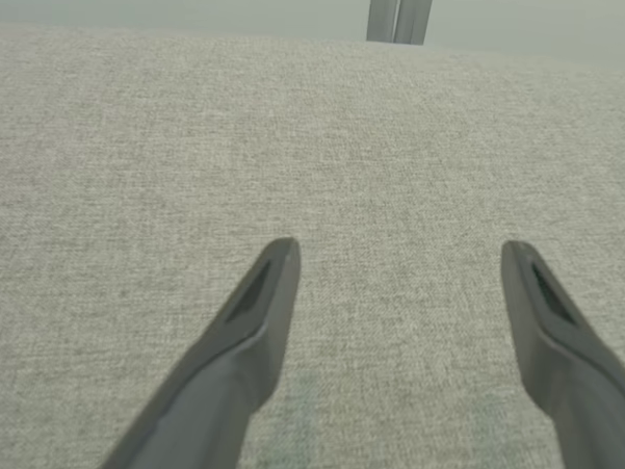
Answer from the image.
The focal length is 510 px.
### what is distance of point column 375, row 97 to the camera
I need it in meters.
about 0.249 meters

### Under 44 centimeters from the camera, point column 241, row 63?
yep

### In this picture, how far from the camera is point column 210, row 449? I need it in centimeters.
about 7.1 centimeters

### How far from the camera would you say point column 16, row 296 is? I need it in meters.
about 0.150 meters

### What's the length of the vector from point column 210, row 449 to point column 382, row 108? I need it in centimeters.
about 19.6 centimeters

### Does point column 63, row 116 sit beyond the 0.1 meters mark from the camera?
yep

